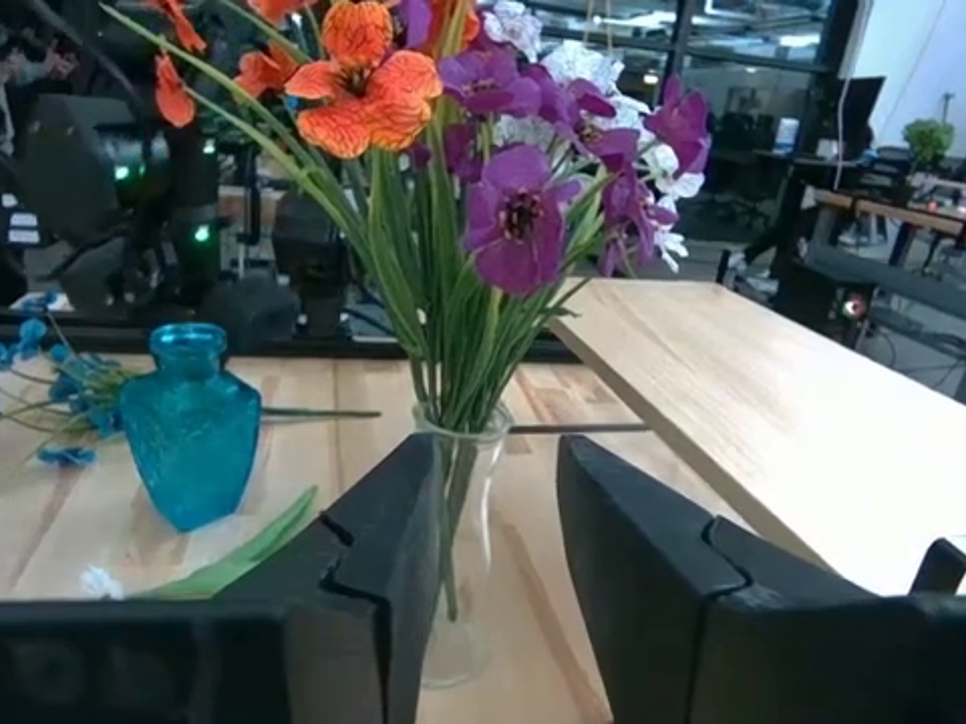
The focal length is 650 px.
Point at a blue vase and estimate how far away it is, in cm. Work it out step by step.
Position in the image: (186, 405)
Opposite edges: (131, 447), (259, 394)
Size in pixels = sqrt((259 - 131)^2 + (447 - 394)^2) = 139 px
Actual size: about 8.5 cm
Distance from the camera = focal length * actual size / size in pixels = 650 * 8.5 / 139 = 39.7 cm
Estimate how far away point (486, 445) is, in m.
0.287
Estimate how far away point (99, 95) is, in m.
0.370
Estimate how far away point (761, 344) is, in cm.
43.2
